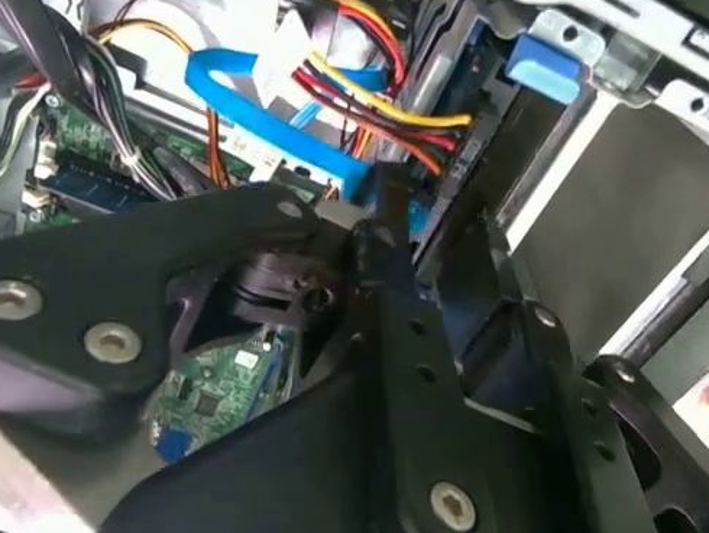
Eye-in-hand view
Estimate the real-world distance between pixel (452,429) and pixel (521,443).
around 2 cm
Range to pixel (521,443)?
around 8 cm
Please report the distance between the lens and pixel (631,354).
around 16 cm
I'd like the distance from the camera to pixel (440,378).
around 8 cm
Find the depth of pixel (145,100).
around 30 cm
